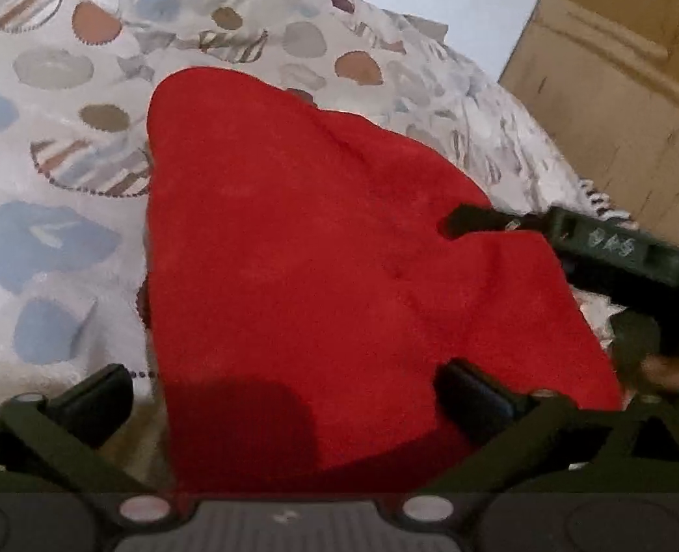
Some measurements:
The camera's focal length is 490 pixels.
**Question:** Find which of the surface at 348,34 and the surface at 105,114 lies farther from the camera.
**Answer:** surface at 348,34

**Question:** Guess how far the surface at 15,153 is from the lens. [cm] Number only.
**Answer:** 22.6

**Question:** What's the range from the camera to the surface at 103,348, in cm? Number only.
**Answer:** 17.5

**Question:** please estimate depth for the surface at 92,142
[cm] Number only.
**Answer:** 26.4

